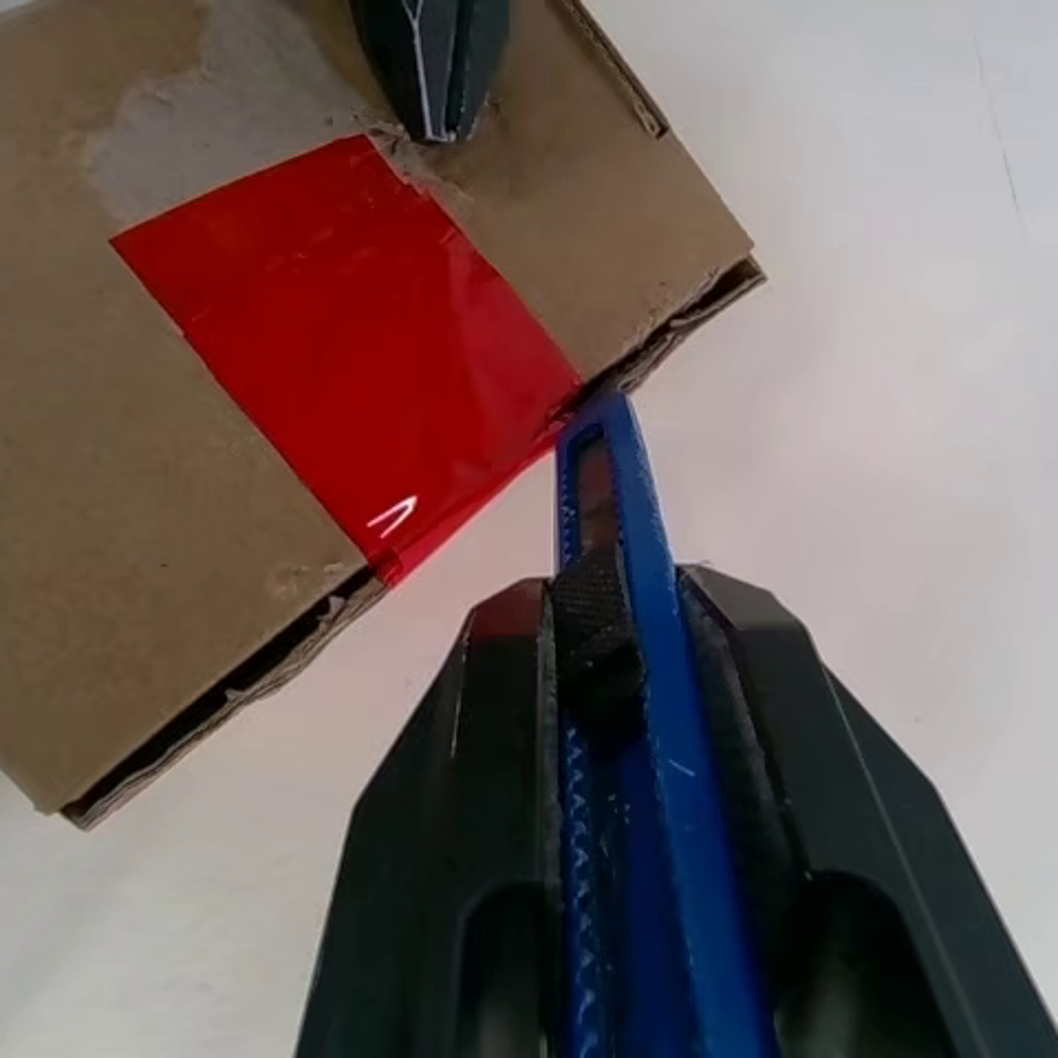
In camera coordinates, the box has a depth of 0.111 m.
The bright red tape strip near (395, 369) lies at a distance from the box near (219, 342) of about 0.023 m.
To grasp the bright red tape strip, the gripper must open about 0.056 m.
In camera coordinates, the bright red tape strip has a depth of 0.121 m.
